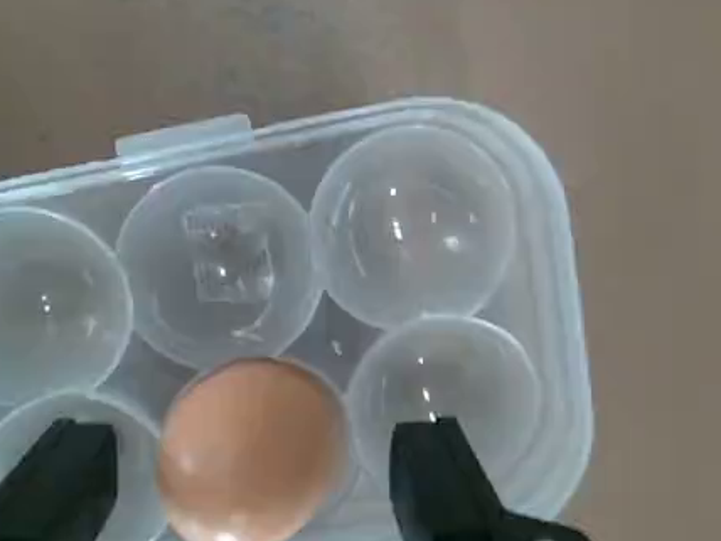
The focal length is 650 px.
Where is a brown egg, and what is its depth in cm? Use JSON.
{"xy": [251, 459], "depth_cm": 14.5}
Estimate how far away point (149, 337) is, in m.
0.164
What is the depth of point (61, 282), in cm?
16.5
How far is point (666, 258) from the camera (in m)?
0.188
